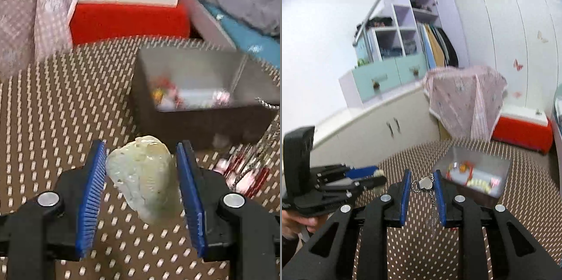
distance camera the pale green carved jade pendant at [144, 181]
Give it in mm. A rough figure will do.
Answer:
121
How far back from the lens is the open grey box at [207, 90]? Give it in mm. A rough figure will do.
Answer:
345
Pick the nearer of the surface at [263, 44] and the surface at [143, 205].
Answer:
surface at [143, 205]
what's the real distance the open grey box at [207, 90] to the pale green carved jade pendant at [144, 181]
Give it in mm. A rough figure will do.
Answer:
253
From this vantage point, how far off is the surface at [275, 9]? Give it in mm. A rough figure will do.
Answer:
1127
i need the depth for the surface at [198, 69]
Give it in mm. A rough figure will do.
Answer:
317
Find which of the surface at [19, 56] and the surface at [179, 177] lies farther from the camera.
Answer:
surface at [19, 56]
